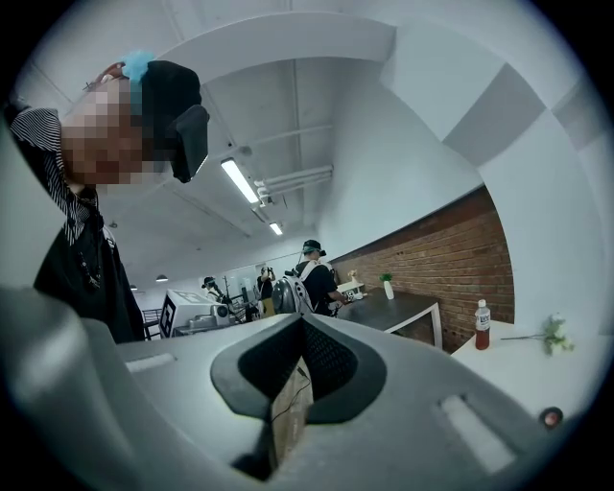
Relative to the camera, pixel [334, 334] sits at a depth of 77 millimeters.
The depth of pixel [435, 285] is 652 millimeters.
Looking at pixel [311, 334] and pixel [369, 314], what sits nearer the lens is pixel [311, 334].
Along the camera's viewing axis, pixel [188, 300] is 175 millimeters out.
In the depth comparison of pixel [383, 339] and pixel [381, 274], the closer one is pixel [383, 339].
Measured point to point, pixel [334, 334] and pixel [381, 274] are 1349 millimeters apart.
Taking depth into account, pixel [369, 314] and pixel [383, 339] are 1051 millimeters apart.
